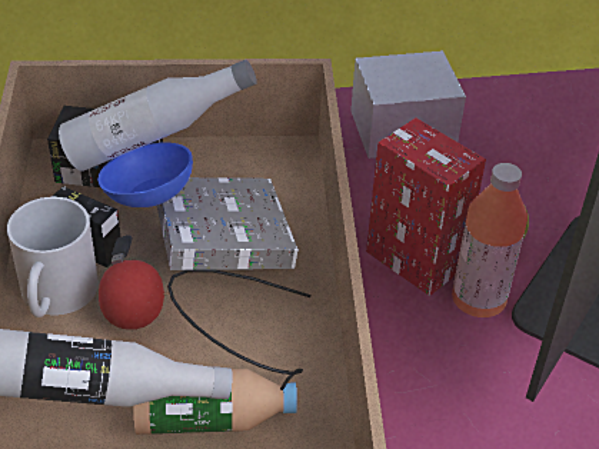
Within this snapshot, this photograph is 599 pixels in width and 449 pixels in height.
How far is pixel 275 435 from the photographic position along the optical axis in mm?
1048

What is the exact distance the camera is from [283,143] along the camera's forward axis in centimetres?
137.8

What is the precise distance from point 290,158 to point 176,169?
197 mm

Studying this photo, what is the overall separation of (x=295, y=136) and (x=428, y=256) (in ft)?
1.033

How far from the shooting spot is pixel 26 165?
1326mm

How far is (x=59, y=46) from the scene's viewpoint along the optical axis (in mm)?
2571

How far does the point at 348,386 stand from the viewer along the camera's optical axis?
109.4cm

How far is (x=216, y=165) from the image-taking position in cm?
134.3

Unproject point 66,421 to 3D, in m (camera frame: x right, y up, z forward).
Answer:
(-0.235, -0.198, 1.053)

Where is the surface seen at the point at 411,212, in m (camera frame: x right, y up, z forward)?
(0.123, 0.013, 1.142)

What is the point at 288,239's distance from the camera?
1.161 meters

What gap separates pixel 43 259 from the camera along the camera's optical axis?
42.96 inches

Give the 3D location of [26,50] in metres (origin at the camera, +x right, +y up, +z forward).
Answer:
(-0.671, 0.427, 2.554)

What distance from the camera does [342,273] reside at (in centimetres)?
113.0
